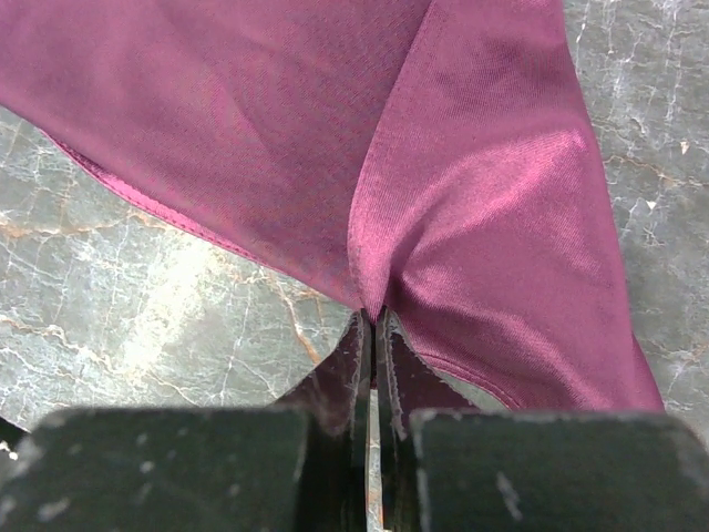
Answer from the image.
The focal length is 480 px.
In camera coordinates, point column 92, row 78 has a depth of 17 cm.
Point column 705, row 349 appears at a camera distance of 17 cm.
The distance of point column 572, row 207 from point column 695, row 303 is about 6 cm.
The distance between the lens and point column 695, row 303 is 17 cm.
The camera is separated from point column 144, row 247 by 18 cm.
